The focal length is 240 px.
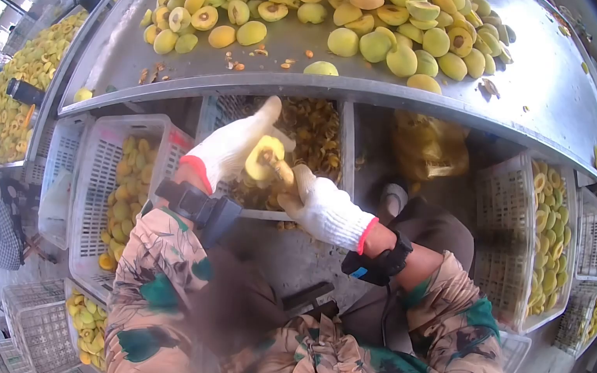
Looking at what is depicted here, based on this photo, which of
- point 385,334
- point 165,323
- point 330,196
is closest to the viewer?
point 165,323

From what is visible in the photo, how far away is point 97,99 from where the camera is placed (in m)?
0.347

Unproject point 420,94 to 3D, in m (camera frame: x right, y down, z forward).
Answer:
(0.181, -0.136, 0.300)

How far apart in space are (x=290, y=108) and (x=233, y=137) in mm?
520

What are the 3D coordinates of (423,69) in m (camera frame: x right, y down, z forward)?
(0.224, -0.207, 0.343)

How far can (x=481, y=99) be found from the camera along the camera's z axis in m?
0.343

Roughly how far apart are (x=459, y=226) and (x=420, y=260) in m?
0.120

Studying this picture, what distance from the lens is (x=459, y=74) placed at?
0.345 meters

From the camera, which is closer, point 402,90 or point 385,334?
point 402,90

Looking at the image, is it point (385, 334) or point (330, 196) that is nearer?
point (330, 196)

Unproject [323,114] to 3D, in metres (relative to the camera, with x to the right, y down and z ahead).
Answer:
(0.081, -0.223, 0.718)

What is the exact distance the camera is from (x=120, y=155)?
663 mm

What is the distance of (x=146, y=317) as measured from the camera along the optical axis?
17.1 centimetres

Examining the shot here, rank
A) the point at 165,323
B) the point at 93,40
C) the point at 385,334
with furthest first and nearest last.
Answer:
the point at 93,40, the point at 385,334, the point at 165,323

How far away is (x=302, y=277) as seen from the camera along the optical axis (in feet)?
2.251

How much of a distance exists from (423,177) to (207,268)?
23.87 inches

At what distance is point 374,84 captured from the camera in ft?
1.004

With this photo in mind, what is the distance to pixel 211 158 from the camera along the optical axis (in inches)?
10.06

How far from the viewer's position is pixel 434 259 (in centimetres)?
25.0

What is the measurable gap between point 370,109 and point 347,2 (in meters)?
0.407

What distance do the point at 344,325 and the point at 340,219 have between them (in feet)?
0.856

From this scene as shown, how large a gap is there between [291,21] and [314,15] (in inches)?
2.02
